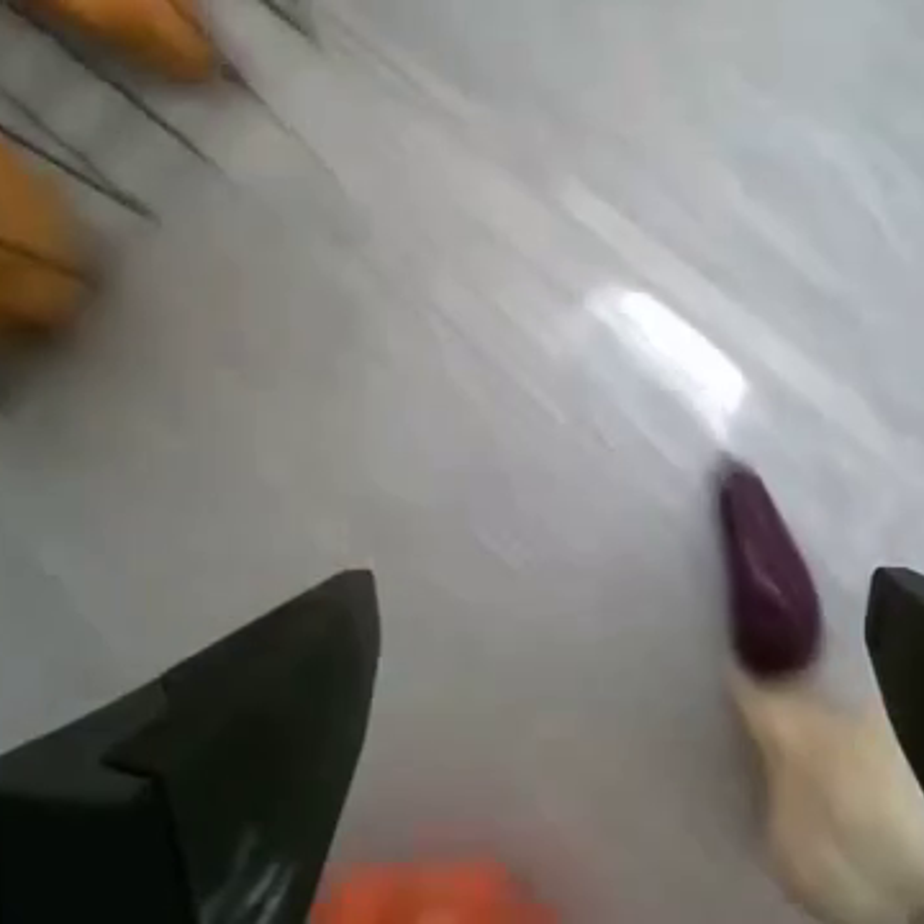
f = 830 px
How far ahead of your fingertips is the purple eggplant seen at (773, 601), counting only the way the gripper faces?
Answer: Roughly 0.097 m.
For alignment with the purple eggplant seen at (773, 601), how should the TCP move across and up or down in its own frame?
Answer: Go 0.050 m right and 0.054 m down.
